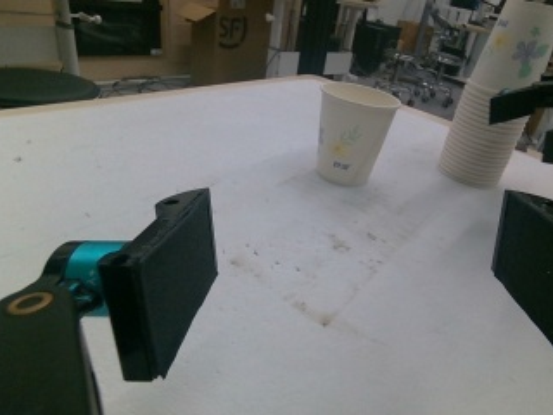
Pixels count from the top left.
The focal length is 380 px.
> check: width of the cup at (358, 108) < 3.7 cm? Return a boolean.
False
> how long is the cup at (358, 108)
Approx. 10 cm.
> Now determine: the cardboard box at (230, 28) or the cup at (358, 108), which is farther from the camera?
The cardboard box.
